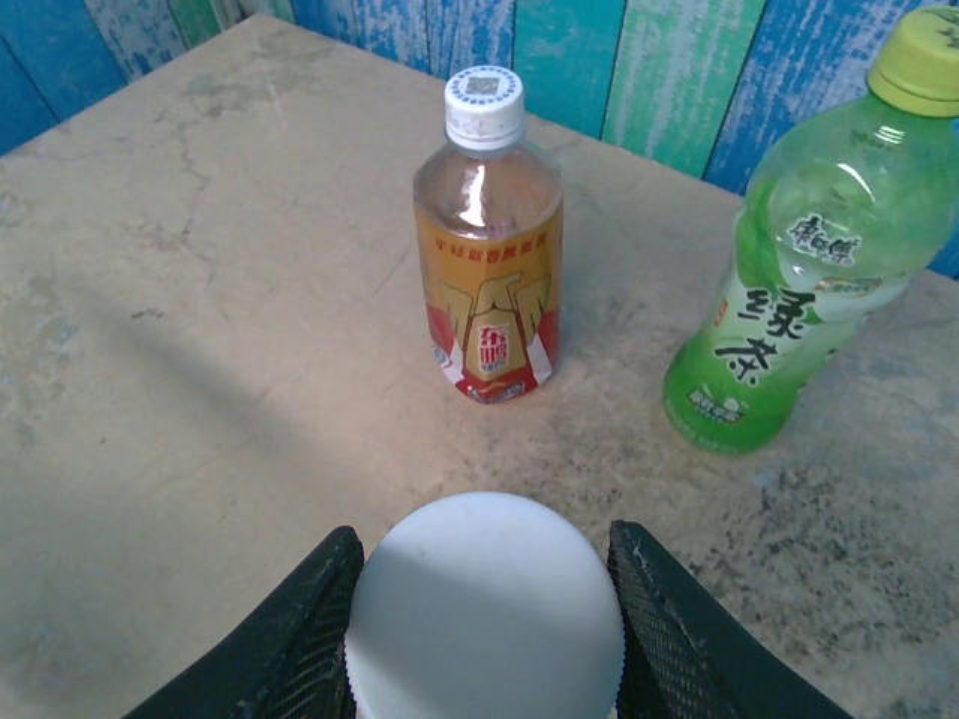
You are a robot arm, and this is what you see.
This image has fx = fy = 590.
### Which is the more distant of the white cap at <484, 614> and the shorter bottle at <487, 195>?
shorter bottle

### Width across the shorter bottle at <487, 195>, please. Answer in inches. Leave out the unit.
2.5

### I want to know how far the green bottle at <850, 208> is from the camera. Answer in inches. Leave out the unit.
7.4

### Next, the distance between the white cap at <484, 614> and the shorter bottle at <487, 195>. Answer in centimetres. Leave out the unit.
18.2

